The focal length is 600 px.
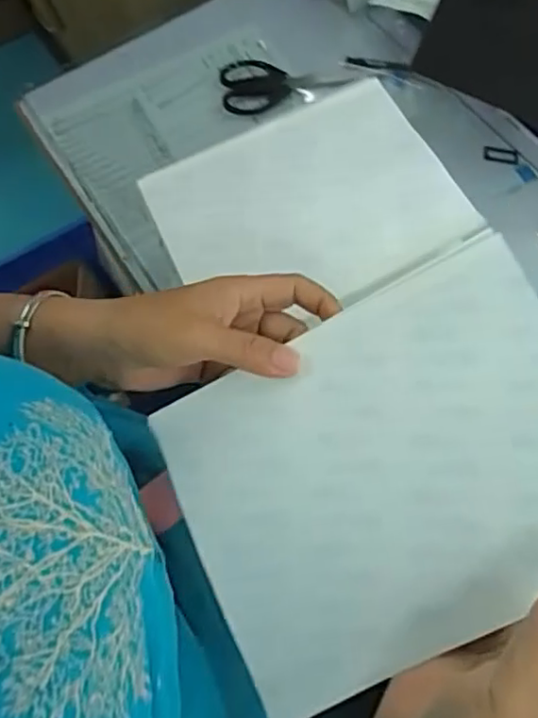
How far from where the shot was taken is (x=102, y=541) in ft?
1.00

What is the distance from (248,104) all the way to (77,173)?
7.99 inches

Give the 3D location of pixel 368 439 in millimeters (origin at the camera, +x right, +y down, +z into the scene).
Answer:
(55, 39, 342)

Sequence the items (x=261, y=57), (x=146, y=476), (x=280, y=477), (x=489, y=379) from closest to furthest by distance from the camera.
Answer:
1. (x=489, y=379)
2. (x=280, y=477)
3. (x=146, y=476)
4. (x=261, y=57)

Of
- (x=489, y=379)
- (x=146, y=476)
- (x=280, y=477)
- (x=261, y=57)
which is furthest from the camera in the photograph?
(x=261, y=57)

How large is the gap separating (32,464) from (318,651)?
0.578 ft

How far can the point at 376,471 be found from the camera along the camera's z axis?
0.34 metres

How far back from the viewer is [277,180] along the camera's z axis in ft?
1.54

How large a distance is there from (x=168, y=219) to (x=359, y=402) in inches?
8.86

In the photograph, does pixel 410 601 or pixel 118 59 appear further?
pixel 118 59

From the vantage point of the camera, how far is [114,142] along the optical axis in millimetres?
671

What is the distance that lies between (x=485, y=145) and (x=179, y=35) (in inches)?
15.64

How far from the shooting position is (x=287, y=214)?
1.536ft

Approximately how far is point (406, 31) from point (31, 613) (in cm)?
61.2

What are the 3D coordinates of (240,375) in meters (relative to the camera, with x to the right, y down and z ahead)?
(-0.015, 0.005, 0.361)

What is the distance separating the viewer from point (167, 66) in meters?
0.68

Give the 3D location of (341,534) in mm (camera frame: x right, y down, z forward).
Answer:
(41, 87, 349)

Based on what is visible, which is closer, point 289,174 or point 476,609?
point 476,609

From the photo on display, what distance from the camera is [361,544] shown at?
1.139 feet

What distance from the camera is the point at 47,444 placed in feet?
0.99

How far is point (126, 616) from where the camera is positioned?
12.09 inches

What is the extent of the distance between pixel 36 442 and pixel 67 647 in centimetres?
7.9

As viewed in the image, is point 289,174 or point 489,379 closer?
point 489,379
